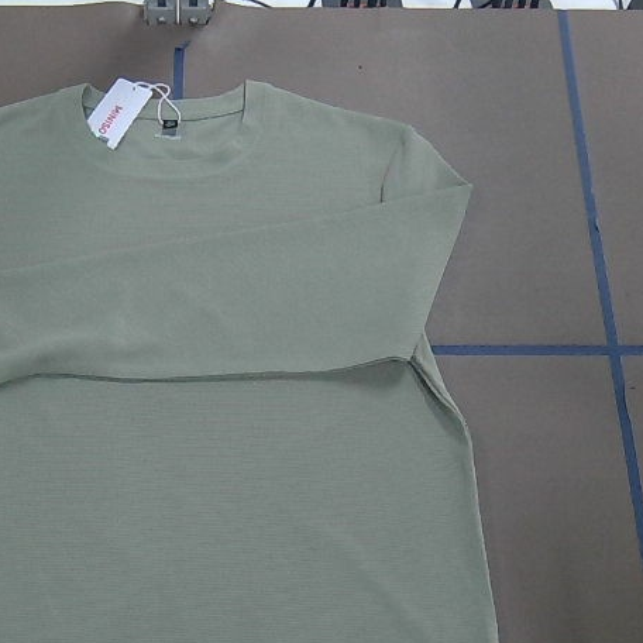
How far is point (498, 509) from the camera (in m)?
0.848
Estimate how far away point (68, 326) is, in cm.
89.5
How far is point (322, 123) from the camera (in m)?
0.985
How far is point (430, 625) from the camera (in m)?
0.805
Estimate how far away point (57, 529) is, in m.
0.833
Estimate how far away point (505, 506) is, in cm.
85.2
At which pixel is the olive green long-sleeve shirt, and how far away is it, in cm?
(257, 368), 88.8 cm
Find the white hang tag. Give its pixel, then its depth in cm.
(121, 106), 98.4 cm
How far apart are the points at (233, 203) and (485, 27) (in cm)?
34.7
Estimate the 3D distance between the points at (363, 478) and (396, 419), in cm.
6.7
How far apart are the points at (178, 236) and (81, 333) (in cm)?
13.9
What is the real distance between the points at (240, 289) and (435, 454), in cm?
23.4
